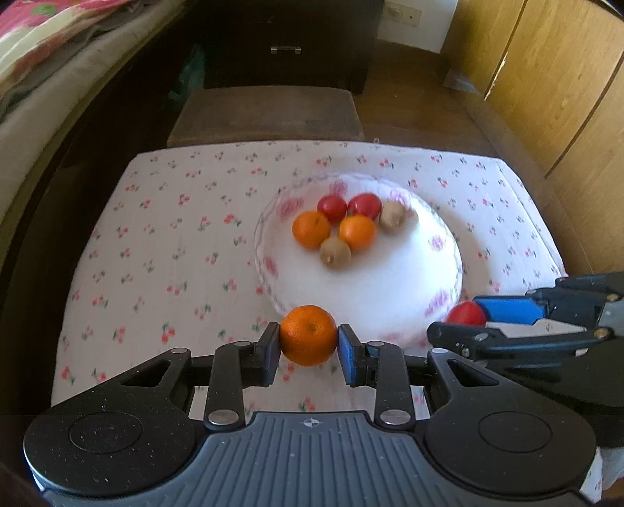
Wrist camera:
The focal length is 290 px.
<question>closest to cam between the spot at (230, 52) and the spot at (132, 197)?</question>
<answer>spot at (132, 197)</answer>
<question>Determine whether the spot at (249, 206) or the spot at (181, 107) is closer to the camera.</question>
<answer>spot at (249, 206)</answer>
<question>what depth is the spot at (79, 183) at
Report lengths in m. Digits only.</question>
<answer>0.263</answer>
<question>Say how far the spot at (181, 107) is from the spot at (218, 150). Report lengths in m. Digits only.</question>
<answer>0.518</answer>
